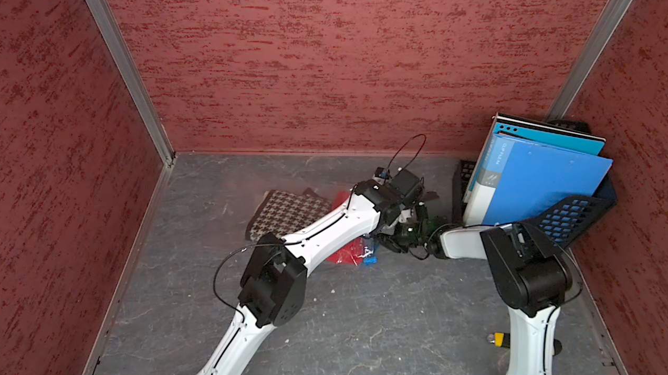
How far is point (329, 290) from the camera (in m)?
0.946
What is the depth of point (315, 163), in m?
1.216
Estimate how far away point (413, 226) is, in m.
0.913
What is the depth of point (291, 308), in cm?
59.2
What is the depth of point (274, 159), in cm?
122.3
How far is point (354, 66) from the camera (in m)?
1.006
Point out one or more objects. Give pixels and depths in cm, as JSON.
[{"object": "teal document folder", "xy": [503, 126], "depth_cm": 87.6}]
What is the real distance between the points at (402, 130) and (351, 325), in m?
0.606
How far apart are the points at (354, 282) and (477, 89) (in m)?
0.633
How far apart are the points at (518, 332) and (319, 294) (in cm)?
46.3
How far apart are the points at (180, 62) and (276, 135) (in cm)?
34.0
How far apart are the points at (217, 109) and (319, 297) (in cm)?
62.4
